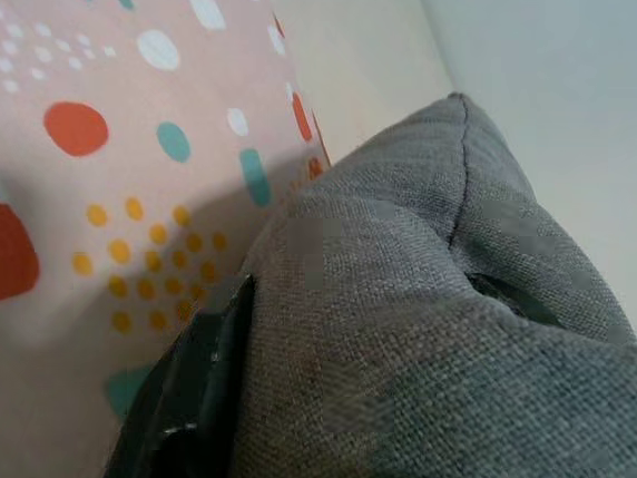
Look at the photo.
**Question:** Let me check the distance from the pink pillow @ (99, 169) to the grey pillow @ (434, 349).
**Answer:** Approximately 12.2 cm

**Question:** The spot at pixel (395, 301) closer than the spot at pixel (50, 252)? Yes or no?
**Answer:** Yes

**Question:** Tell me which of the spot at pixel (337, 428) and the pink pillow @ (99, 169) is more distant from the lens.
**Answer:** The pink pillow @ (99, 169)

